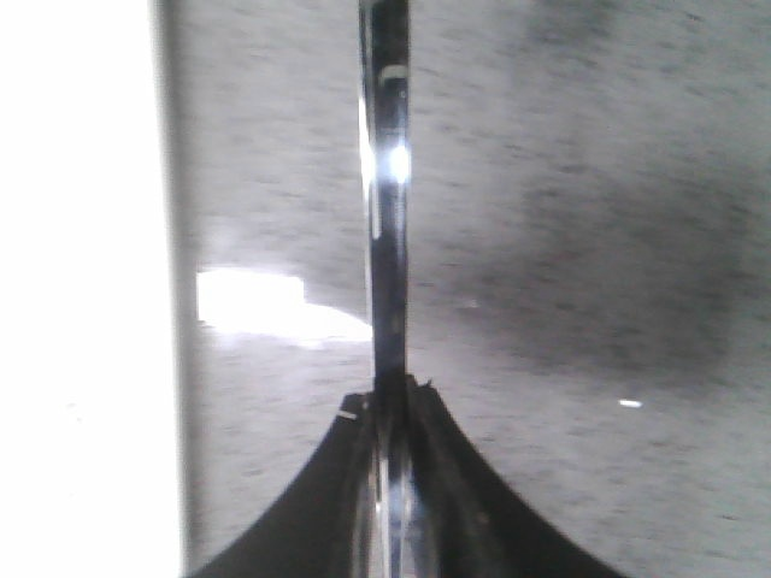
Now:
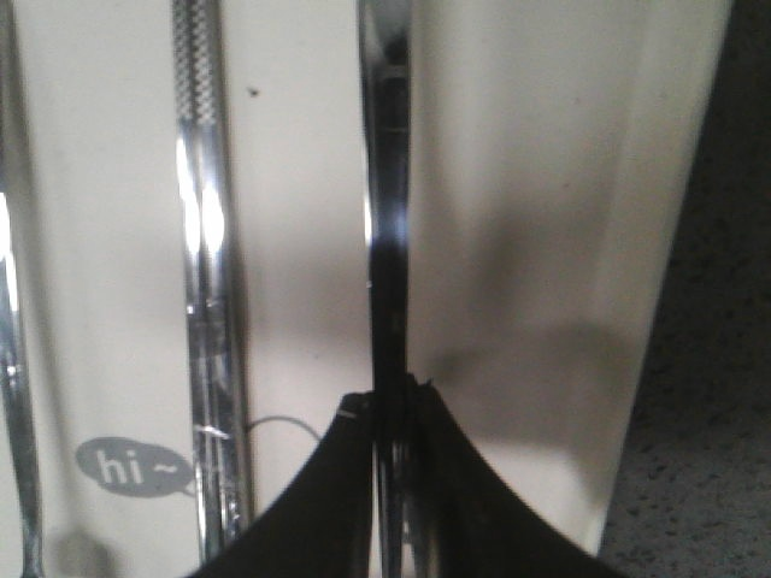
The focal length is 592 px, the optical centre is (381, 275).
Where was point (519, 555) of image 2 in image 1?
on the gripper
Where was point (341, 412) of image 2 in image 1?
on the gripper
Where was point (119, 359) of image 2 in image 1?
out of view
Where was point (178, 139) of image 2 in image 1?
out of view
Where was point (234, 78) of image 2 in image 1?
out of view
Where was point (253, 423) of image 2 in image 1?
out of view
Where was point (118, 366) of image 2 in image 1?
out of view
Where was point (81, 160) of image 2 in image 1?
out of view
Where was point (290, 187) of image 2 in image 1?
out of view
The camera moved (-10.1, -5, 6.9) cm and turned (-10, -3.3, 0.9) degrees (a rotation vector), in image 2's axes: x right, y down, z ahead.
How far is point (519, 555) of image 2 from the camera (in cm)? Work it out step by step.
In image 1: it moves with the camera, so can't triangulate
Estimated depth ≈ 6.3 cm
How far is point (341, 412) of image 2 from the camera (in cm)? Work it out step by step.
In image 1: it moves with the camera, so can't triangulate
Estimated depth ≈ 10.2 cm
